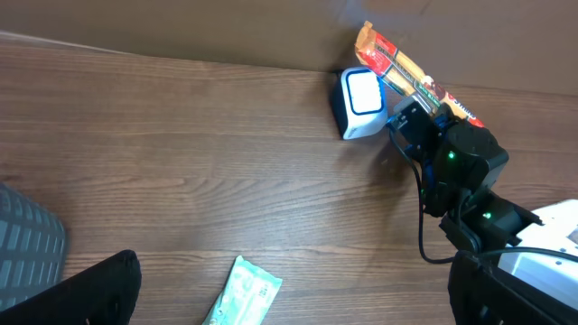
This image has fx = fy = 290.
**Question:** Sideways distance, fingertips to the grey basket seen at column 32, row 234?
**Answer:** 30.4 cm to the left

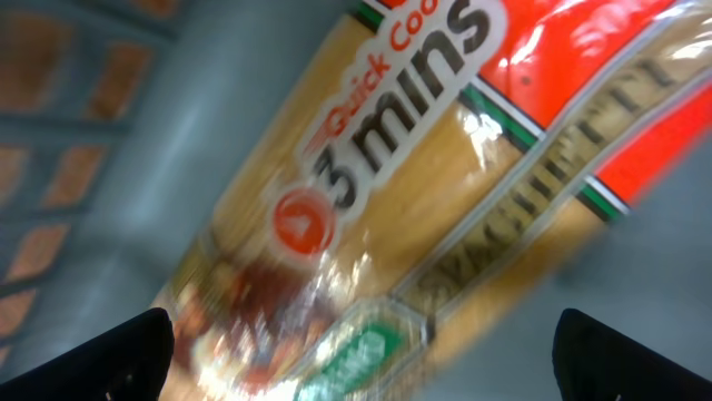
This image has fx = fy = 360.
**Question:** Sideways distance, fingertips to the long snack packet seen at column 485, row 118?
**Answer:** 3.0 cm to the right

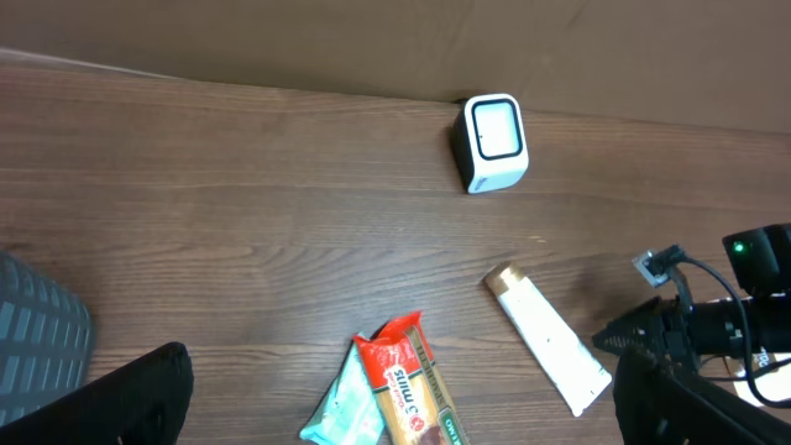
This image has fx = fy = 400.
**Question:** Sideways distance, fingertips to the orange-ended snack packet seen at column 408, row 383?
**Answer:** 1.2 cm to the right

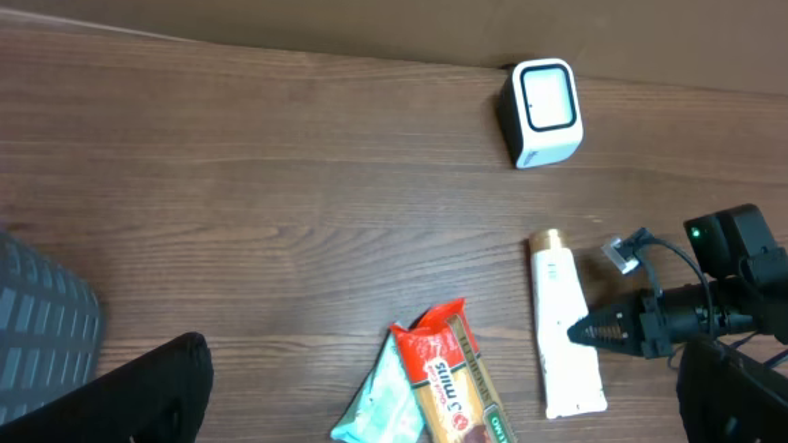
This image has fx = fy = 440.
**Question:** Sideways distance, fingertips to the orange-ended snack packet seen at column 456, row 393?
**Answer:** 1.8 cm to the right

